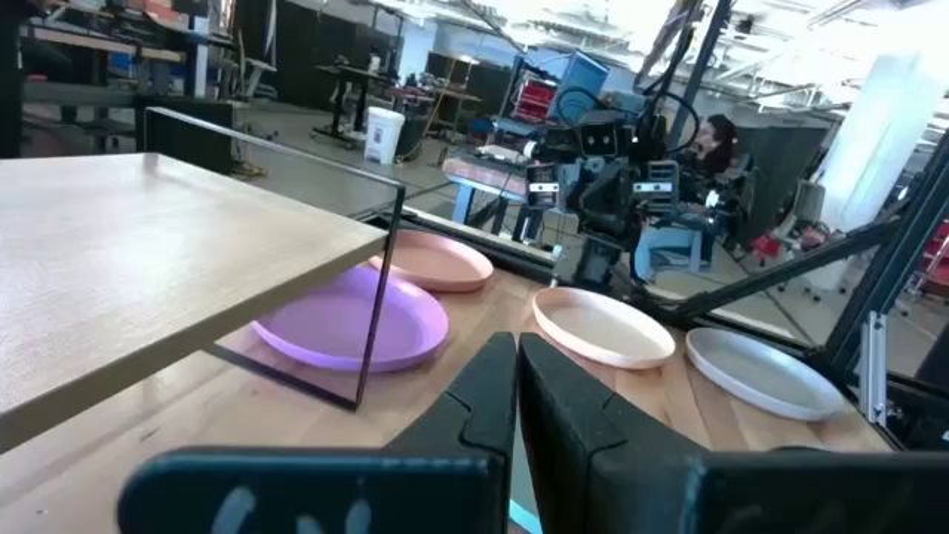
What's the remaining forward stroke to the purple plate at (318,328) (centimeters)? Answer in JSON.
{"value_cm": 32.1}

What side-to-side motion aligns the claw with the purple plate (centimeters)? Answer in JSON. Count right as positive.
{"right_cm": -16.6}

